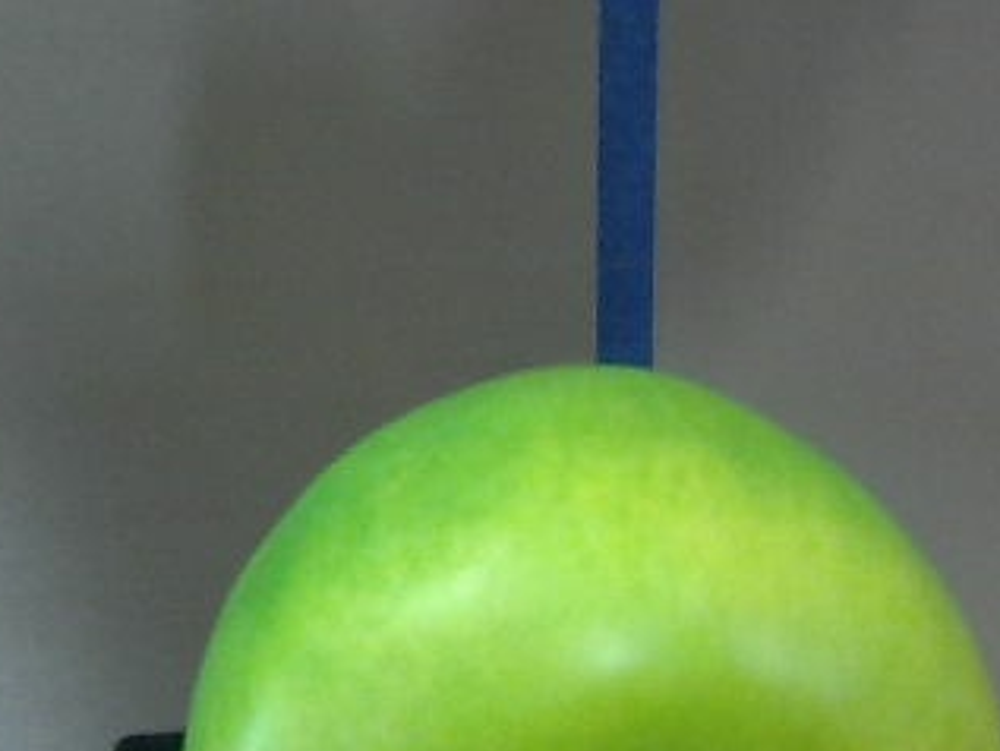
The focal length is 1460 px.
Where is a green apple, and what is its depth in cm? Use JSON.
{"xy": [594, 705], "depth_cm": 12.2}
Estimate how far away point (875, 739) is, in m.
0.13
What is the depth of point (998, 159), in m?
0.25
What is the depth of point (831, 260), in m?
0.25
